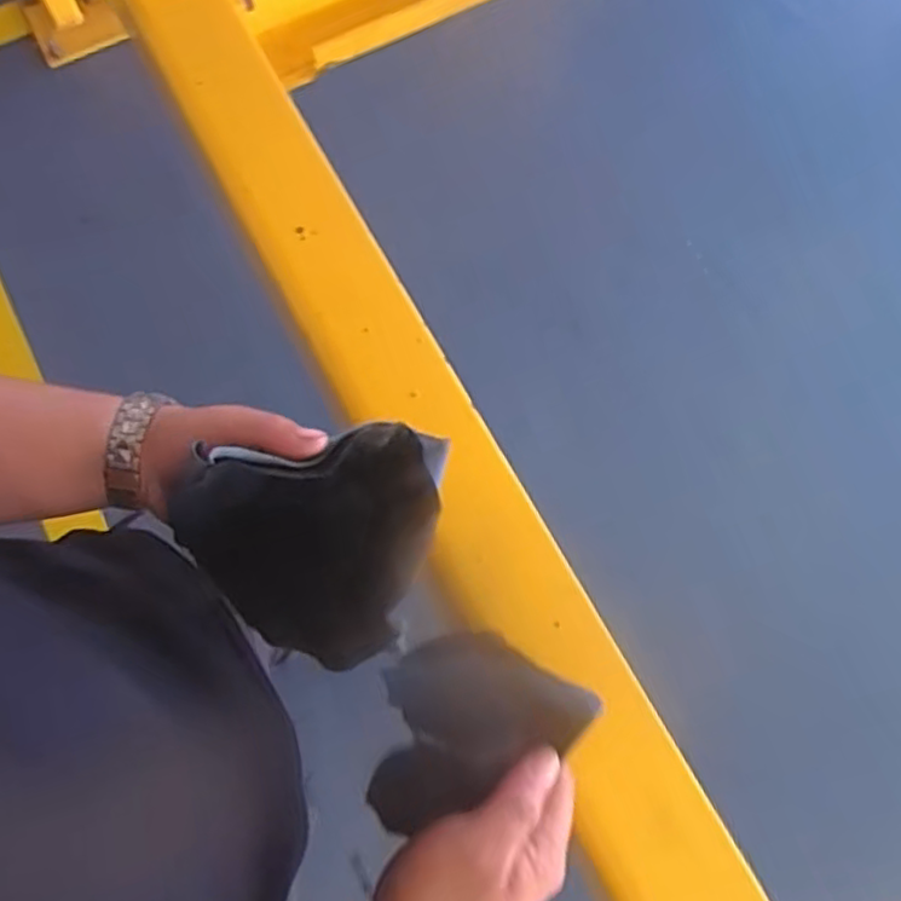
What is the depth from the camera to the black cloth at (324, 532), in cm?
41.5
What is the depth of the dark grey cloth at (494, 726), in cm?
42.0
